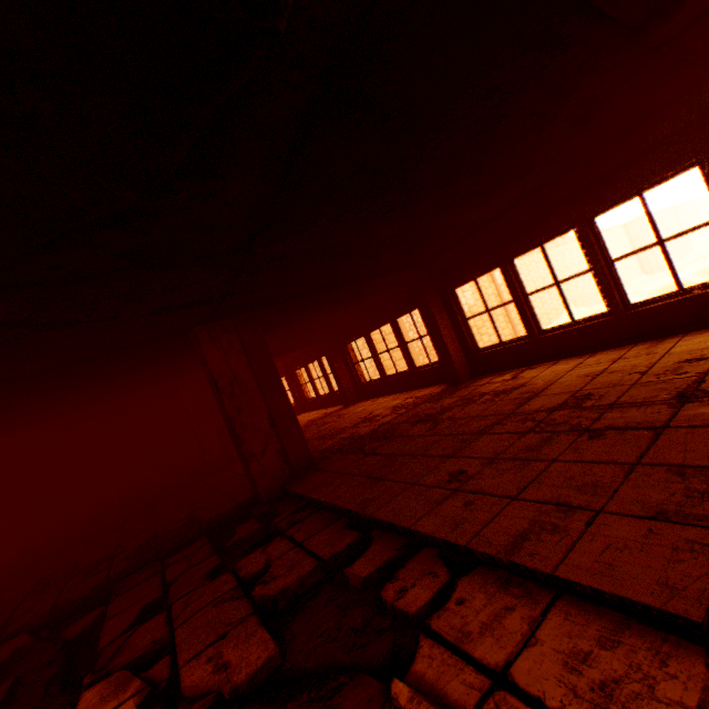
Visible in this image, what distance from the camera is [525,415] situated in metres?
3.99

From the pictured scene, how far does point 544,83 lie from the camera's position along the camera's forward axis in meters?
2.59

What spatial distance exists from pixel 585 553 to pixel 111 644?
3.63m

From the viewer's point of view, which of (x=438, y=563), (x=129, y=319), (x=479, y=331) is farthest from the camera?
(x=479, y=331)

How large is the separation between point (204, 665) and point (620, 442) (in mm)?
3176

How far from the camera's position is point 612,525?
6.05 feet

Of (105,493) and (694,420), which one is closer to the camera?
(694,420)

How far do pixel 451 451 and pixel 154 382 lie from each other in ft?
24.8

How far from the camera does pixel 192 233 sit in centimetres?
266

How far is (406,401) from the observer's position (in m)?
8.11

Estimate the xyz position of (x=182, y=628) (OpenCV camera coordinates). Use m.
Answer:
(-1.30, 2.07, 2.68)

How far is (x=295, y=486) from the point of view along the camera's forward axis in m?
4.91

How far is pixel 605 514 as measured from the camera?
194 centimetres

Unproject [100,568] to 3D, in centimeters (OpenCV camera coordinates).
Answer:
(-345, 291, 480)

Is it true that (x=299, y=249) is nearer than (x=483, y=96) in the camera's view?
No

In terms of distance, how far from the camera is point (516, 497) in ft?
8.04

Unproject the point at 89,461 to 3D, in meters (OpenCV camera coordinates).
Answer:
(-6.14, 2.47, 8.20)

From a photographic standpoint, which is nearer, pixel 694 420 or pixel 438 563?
pixel 438 563

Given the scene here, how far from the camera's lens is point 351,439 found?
6477 mm

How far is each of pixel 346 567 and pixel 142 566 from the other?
3382 mm

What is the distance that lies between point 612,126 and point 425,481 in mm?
4446

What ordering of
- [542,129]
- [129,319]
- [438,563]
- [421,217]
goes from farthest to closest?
[421,217]
[129,319]
[542,129]
[438,563]

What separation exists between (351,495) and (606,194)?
5.30 metres
